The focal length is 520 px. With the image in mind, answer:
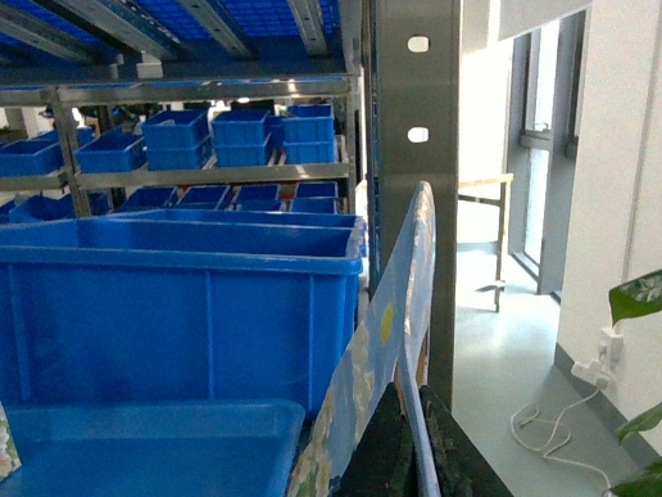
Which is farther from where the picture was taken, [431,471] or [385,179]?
[385,179]

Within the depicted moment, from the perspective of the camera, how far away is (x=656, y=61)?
53.27 inches

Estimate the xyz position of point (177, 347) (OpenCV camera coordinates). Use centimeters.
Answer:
(-15.0, 9.7, 50.7)

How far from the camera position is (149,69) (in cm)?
103.6

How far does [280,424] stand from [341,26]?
576 mm

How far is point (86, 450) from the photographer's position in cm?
47.2

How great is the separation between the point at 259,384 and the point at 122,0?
616 mm

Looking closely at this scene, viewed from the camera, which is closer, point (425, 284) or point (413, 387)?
point (413, 387)

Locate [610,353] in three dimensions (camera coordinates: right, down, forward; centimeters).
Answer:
(92.4, 34.8, 162.3)

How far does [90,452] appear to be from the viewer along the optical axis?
0.47 meters

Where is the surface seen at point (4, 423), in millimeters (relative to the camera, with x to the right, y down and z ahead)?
(-279, 150, 444)

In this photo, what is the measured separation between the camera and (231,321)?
19.70 inches

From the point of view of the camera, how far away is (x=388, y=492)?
6.7 cm

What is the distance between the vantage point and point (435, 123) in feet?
1.03

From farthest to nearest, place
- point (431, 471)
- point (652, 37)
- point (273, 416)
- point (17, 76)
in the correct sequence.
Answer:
point (652, 37) > point (17, 76) > point (273, 416) > point (431, 471)

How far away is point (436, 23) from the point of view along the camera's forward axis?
302 mm

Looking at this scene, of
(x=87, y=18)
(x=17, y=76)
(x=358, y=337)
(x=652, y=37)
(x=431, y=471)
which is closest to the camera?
(x=431, y=471)

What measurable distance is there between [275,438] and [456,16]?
0.38 m

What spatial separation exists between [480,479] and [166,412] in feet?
1.57

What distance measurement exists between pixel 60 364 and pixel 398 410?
1.719 ft

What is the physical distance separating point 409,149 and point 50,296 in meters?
0.39

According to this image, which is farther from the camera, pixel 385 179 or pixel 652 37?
pixel 652 37

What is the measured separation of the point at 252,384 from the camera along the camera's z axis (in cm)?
50.9
